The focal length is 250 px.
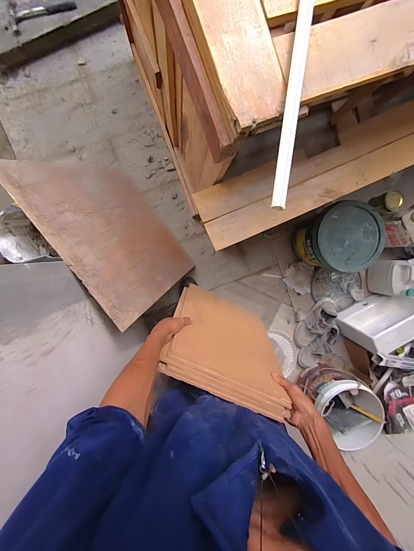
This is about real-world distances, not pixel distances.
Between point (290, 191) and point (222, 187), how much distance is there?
0.201 metres

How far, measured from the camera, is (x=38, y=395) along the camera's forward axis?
17.37 inches

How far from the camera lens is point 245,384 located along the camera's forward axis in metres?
0.556

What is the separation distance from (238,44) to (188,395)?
2.080 feet

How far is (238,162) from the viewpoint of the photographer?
131.8cm

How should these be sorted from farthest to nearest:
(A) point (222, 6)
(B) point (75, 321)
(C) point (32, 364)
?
(B) point (75, 321)
(C) point (32, 364)
(A) point (222, 6)

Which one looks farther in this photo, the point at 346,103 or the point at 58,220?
the point at 346,103

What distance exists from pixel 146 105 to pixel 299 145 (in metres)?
0.799

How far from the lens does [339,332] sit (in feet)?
4.638

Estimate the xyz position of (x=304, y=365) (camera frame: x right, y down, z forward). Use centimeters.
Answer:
(54.1, 50.1, 140.0)

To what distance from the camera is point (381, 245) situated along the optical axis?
1094 mm

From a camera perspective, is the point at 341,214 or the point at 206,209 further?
the point at 341,214

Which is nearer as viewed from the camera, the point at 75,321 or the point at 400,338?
the point at 75,321

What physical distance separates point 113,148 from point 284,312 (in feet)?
4.053

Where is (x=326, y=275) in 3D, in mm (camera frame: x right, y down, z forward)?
(659, -1, 1384)

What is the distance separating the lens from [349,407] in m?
1.197

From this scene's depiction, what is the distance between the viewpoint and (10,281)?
473 mm

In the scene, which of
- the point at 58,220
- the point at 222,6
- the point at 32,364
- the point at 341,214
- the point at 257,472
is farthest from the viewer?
the point at 341,214

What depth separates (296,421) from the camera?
0.539 m

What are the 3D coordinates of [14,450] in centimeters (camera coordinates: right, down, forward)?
(-27.6, 25.2, 36.1)

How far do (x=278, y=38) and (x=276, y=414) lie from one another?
0.684m

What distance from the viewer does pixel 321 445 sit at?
0.483m

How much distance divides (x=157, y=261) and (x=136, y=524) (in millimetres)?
961
